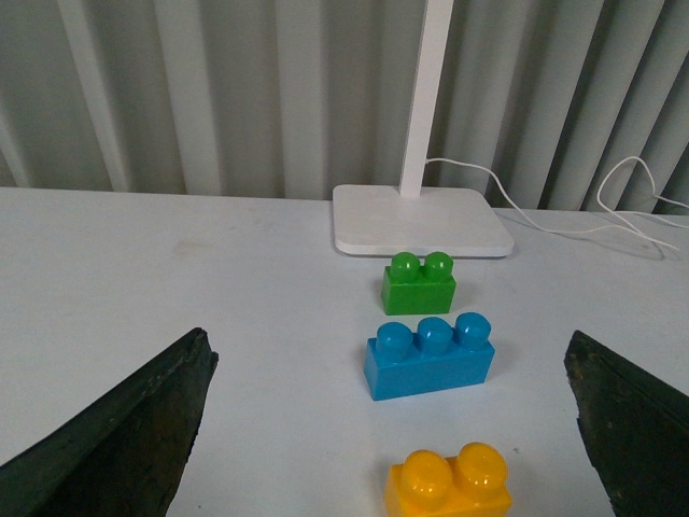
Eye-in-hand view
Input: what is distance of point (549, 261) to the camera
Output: Maybe 52 centimetres.
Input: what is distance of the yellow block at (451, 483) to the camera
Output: Maybe 22 centimetres.
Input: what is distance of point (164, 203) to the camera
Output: Maybe 60 centimetres.
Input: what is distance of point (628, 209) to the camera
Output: Maybe 66 centimetres.
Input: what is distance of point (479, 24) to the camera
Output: Maybe 56 centimetres.
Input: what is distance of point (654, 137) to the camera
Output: Maybe 60 centimetres.
